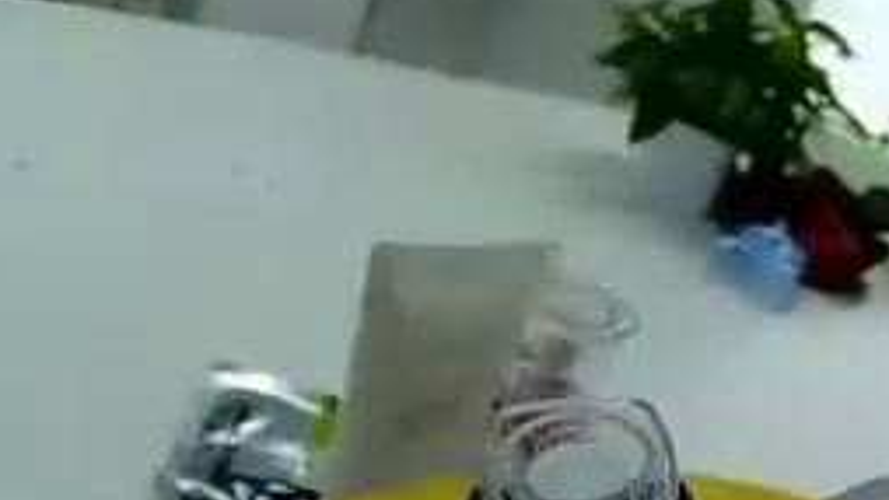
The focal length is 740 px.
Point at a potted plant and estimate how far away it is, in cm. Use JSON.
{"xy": [719, 82], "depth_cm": 92.1}
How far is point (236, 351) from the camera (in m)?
0.39
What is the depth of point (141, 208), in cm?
48.6
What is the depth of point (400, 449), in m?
0.18
